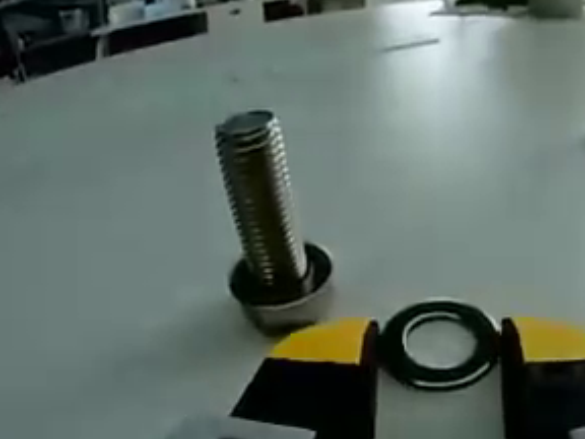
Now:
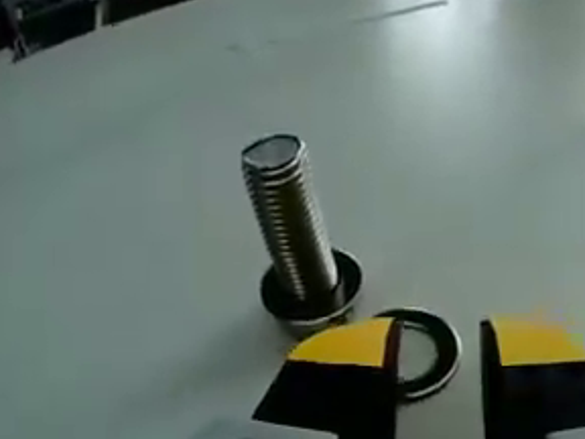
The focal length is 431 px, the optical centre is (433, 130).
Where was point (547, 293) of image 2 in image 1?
[532, 296]
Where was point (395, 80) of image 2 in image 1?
[385, 106]
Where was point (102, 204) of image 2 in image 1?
[87, 208]
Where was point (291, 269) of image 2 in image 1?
[259, 249]
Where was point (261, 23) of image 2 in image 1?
[256, 57]
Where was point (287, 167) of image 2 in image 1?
[257, 134]
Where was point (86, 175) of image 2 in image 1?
[74, 183]
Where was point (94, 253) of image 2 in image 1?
[74, 251]
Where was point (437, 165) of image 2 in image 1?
[423, 180]
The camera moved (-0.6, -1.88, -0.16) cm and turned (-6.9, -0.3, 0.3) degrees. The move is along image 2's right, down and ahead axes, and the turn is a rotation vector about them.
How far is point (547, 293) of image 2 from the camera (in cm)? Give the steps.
Match in image 1: (532, 296)
Lens distortion: too large to triangulate
Depth ≈ 14.0 cm
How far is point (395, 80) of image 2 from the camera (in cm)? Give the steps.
Match in image 1: (385, 106)
Lens distortion: small
Corrected for the turn = (385, 106) rotated by (6.9, 0.3, -0.3) degrees = (386, 54)
Parallax in y = 54 - 80 = -26 px
Pixels from centre = 54 - 130 = -76 px
Depth = (focal length · move down - pixels from centre · move ahead) / parallax = (431 · (-1.88) - (-76) · (-0.16)) / (-26) = (-810.28 - 12.16) / (-26) = -822.44 / (-26) = 31.6 cm
